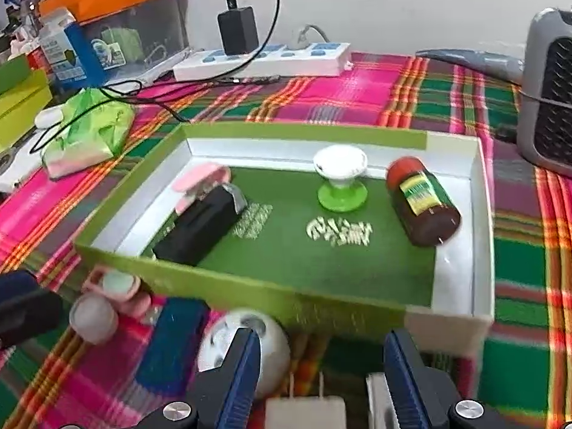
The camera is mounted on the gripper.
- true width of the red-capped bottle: 1.2 in
